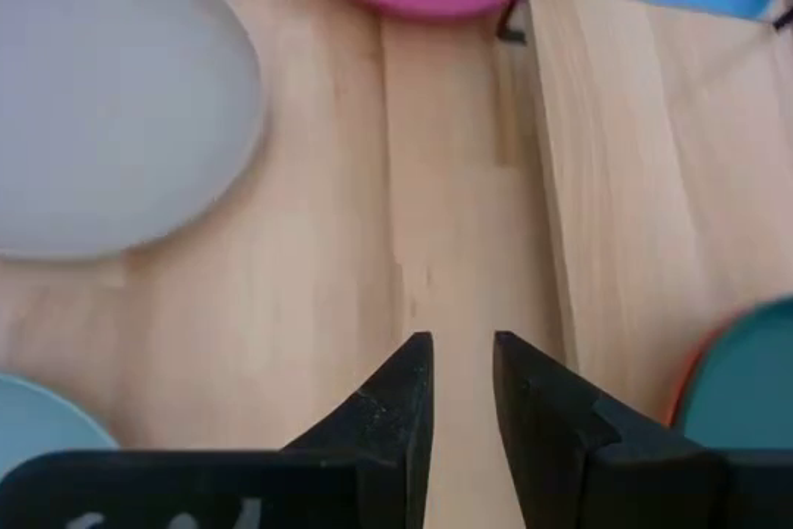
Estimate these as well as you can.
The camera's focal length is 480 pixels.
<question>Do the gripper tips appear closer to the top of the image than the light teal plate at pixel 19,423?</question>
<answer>Yes.</answer>
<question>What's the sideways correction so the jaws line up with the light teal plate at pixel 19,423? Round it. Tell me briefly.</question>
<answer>Around 19 cm left.</answer>
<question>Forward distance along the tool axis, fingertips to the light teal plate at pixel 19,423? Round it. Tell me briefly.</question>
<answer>Close to 8 cm.</answer>
